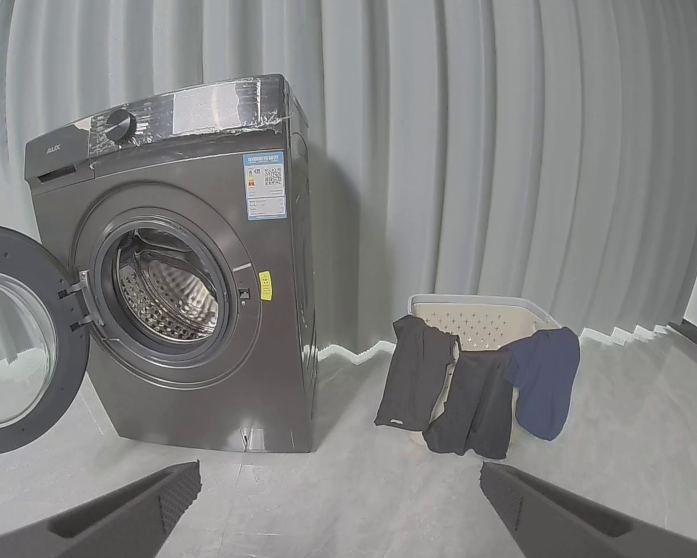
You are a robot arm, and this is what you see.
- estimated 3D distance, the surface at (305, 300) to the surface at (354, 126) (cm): 60.9
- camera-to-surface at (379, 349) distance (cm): 122.9
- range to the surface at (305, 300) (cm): 69.1
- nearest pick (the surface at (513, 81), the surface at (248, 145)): surface at (248, 145)
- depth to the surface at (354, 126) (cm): 93.6
